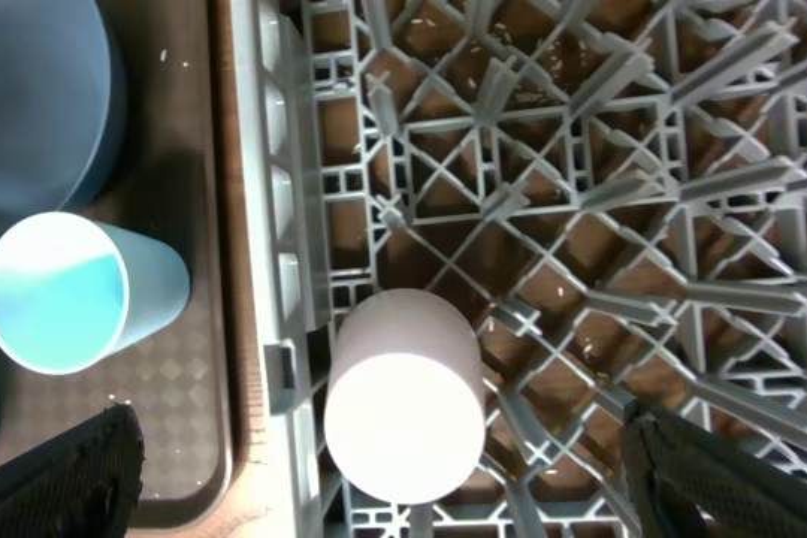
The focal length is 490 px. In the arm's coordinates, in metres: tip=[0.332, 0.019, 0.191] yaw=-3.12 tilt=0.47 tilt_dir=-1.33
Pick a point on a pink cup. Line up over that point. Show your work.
Pink cup: at (402, 392)
Spot straight below the gripper: (394, 372)
Offset right in the image ~ 0.003 m
Offset up in the image ~ -0.006 m
Image right, in the arm's axes = (cos(yaw), sin(yaw)) = (cos(-3.12), sin(-3.12)) = (-1.000, -0.022)
Image up, in the arm's axes = (-sin(yaw), cos(yaw)) = (0.022, -1.000)
Move = offset right * image right + offset up * image up = 0.003 * (-1.000, -0.022) + (-0.006) * (0.022, -1.000) = (-0.003, 0.006) m
Target = tip + move = (0.332, 0.019) + (-0.003, 0.006) = (0.329, 0.025) m
Length of the move = sqrt((-0.003)**2 + 0.006**2) = 0.007 m
Lined up already (within 0.02 m)? 0.007 < 0.02, so yes
